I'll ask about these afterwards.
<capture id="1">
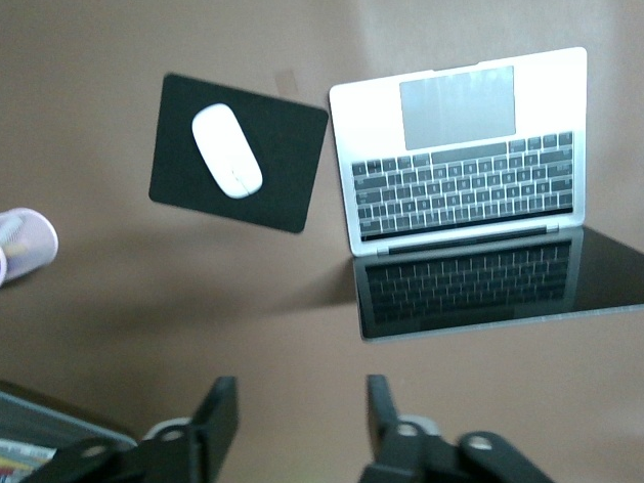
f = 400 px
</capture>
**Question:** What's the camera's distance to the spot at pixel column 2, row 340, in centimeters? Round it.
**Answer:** around 58 centimetres

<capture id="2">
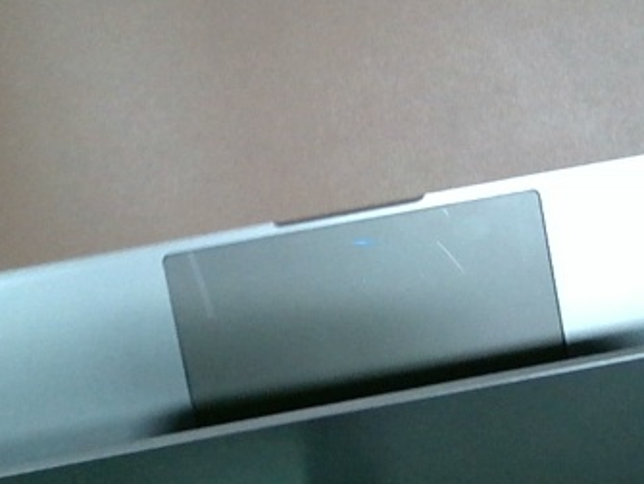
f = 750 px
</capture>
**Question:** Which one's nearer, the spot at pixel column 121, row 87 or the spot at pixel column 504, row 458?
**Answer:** the spot at pixel column 504, row 458

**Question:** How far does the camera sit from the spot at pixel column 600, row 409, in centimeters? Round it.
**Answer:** around 15 centimetres

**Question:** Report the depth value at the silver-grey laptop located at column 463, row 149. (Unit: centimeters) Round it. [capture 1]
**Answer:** around 49 centimetres

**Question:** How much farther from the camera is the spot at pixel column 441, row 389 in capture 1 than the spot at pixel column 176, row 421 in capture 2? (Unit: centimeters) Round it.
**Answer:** 31 centimetres

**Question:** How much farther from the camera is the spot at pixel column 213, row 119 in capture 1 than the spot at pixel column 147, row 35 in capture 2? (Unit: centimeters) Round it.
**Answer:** 20 centimetres

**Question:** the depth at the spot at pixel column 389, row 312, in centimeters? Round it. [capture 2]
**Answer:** around 26 centimetres

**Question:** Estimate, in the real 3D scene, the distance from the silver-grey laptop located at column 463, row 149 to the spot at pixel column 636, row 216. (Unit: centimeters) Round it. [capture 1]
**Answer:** around 25 centimetres

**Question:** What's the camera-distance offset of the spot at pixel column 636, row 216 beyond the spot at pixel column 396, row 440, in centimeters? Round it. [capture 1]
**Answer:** around 39 centimetres

